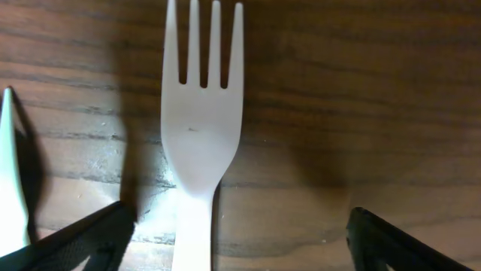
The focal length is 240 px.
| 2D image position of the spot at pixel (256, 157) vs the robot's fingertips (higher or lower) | Higher. |
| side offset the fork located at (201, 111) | Left 0.5 inches. |
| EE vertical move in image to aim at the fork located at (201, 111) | Up. |
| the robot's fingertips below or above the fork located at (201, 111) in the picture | Below. |
